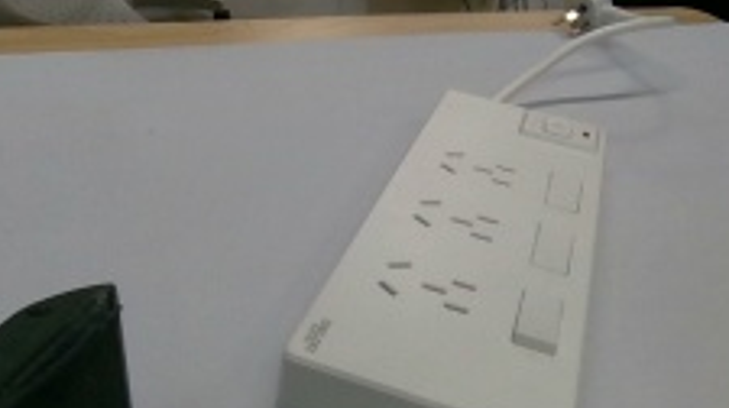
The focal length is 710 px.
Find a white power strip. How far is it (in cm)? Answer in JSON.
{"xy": [432, 354], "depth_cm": 21.3}
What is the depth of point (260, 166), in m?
0.331
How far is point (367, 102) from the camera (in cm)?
39.9
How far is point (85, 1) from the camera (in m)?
1.416
